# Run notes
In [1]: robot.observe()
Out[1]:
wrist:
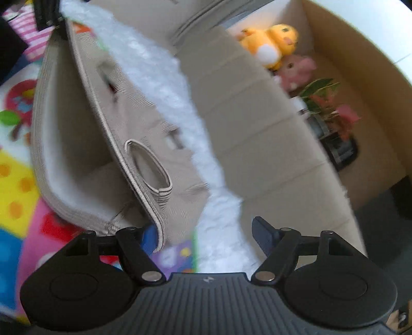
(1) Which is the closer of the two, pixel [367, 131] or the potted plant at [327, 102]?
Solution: The potted plant at [327, 102]
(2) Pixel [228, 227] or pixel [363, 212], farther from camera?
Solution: Pixel [363, 212]
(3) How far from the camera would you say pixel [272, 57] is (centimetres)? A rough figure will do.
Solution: 89 cm
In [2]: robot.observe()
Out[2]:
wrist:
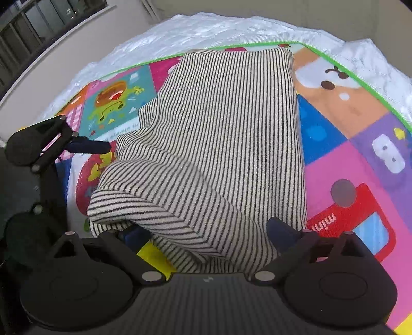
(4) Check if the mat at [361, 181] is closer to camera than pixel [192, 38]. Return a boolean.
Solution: True
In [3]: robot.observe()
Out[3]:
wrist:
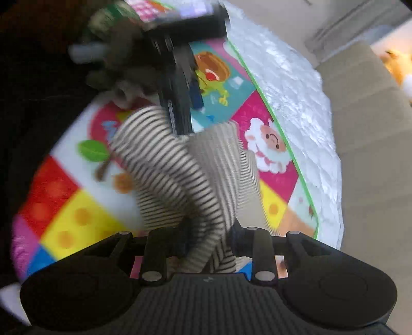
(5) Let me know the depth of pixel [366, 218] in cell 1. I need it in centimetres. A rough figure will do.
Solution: 65 cm
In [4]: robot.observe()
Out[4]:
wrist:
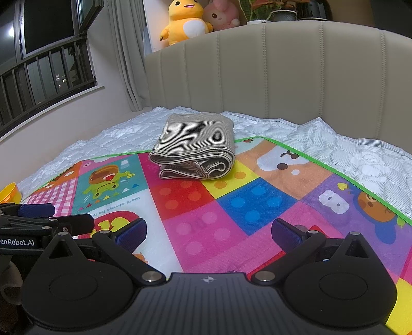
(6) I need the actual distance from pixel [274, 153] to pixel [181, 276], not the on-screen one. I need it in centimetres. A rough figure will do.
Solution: 37 cm
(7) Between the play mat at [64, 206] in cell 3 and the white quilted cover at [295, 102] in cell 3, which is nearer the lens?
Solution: The play mat
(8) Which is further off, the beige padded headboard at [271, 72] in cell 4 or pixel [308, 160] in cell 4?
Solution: The beige padded headboard at [271, 72] in cell 4
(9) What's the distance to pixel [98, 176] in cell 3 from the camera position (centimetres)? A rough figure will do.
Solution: 23 cm
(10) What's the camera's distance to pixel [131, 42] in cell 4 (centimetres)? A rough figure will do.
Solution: 135 cm
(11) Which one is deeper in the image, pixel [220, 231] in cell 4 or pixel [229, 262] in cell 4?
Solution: Pixel [220, 231] in cell 4
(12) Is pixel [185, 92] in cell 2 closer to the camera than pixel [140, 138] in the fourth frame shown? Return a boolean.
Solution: True
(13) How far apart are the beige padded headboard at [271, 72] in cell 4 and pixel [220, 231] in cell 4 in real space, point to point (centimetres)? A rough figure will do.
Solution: 49 cm
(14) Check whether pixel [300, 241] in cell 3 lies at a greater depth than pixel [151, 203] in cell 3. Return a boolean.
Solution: False
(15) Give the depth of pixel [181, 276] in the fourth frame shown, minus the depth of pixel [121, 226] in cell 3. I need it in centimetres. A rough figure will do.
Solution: -17 cm
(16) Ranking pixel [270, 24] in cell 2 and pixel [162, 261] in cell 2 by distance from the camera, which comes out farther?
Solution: Pixel [270, 24] in cell 2
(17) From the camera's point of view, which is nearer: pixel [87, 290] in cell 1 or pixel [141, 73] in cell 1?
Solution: Pixel [87, 290] in cell 1
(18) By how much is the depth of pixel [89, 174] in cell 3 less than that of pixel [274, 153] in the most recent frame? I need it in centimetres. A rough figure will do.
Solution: 17 cm
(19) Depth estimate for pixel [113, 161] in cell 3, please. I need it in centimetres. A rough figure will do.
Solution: 24 cm
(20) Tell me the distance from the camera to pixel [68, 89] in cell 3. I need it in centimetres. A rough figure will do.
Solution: 22 cm
